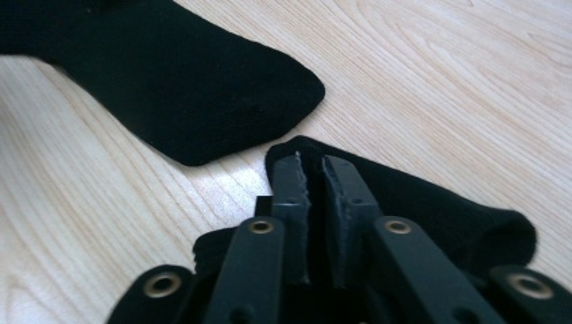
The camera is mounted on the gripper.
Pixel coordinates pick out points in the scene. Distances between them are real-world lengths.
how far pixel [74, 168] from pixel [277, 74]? 11.1 cm
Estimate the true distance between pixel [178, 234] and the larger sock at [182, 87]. 7.8 cm
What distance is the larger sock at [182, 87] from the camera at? 15.7 cm
